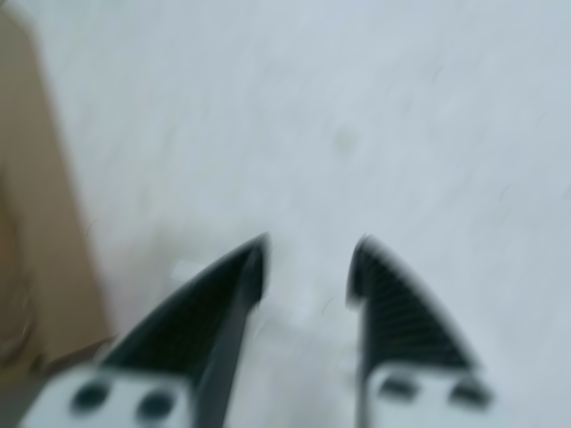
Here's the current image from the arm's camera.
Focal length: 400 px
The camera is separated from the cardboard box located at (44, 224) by 15.8 cm.
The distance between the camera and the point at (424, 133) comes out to 19.3 cm.
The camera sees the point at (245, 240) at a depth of 18.5 cm.
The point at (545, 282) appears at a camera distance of 17.9 cm.
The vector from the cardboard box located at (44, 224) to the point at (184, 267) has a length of 5.8 cm.
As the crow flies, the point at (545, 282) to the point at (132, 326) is 18.4 cm.
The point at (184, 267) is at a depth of 18.4 cm.
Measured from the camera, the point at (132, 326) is 18.0 cm away.
